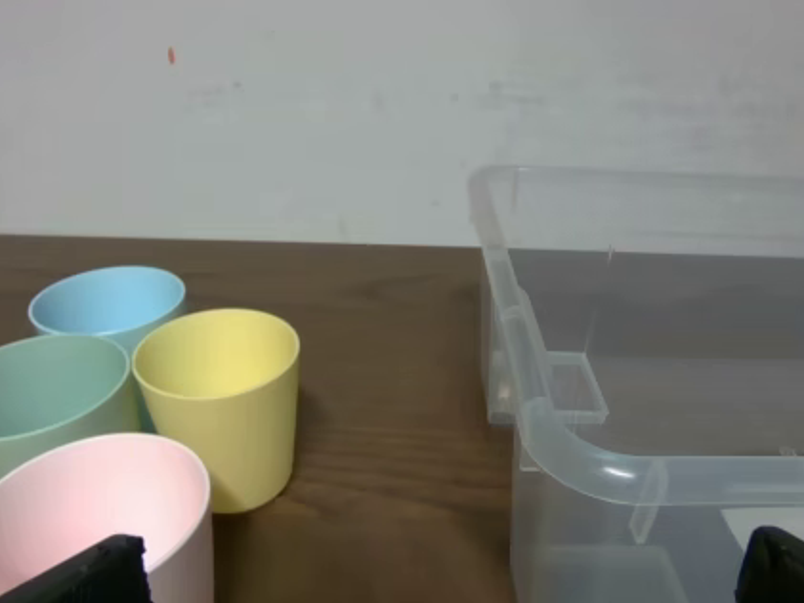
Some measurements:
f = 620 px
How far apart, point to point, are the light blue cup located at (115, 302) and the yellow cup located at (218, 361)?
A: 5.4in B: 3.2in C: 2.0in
B
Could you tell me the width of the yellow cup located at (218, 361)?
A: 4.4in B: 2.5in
B
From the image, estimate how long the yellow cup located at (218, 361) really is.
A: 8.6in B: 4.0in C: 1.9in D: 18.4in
B
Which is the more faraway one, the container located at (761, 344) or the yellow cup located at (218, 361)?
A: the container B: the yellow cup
A
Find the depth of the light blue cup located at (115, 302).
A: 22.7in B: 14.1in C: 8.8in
B
